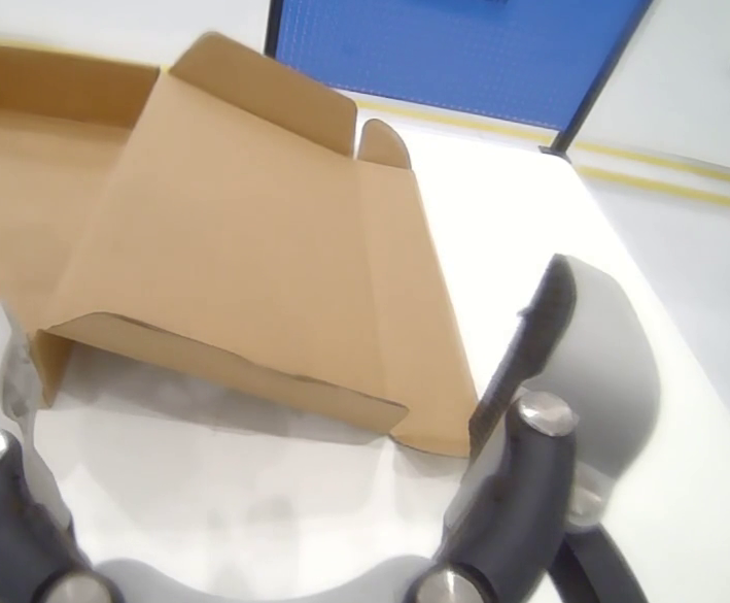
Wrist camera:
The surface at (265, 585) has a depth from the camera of 24cm.
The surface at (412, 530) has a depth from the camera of 28cm.
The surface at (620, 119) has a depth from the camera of 264cm.
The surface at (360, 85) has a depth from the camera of 235cm.
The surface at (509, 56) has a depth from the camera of 232cm.
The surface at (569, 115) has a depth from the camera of 258cm.
